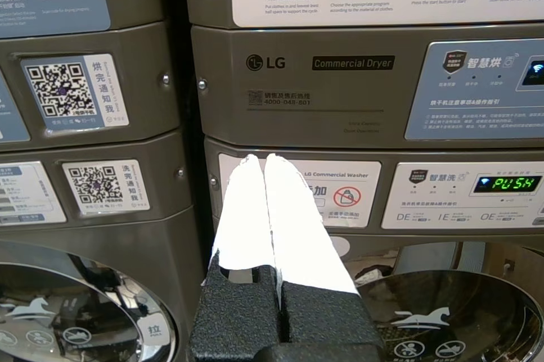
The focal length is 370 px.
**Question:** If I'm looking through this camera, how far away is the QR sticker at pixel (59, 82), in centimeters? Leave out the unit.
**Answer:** 40.8

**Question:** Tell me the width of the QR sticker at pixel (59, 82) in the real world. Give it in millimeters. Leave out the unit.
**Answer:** 63

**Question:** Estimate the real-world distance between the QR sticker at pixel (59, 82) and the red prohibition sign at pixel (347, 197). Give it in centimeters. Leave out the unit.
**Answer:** 36.9

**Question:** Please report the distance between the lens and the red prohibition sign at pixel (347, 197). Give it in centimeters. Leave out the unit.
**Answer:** 46.9

